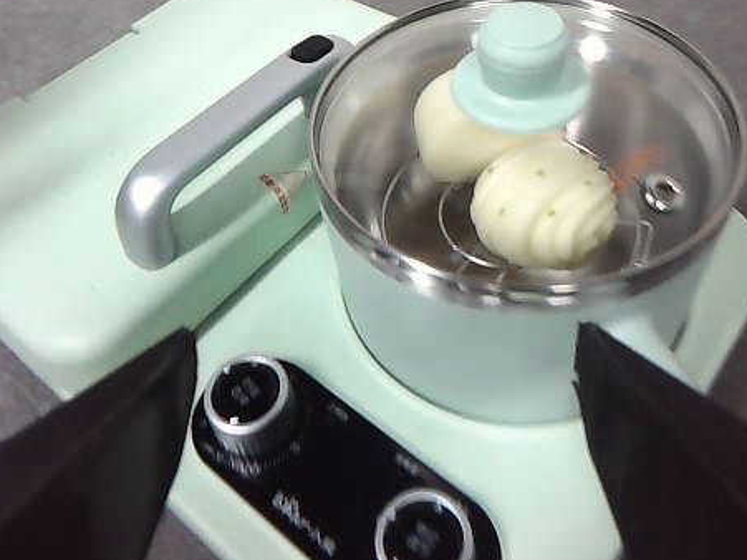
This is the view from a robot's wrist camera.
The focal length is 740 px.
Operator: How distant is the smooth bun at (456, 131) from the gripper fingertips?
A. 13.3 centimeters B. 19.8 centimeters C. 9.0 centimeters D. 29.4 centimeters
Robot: B
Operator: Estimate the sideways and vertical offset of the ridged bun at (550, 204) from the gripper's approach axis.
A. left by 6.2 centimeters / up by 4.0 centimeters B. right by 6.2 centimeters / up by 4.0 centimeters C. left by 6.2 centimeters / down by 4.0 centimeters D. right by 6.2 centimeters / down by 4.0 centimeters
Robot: D
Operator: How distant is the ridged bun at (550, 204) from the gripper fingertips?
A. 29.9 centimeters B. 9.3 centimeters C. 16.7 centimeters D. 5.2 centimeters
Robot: C
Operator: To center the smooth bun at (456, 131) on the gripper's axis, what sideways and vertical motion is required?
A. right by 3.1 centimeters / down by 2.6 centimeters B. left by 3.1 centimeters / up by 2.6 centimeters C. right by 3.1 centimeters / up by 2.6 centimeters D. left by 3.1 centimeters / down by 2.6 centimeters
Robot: A
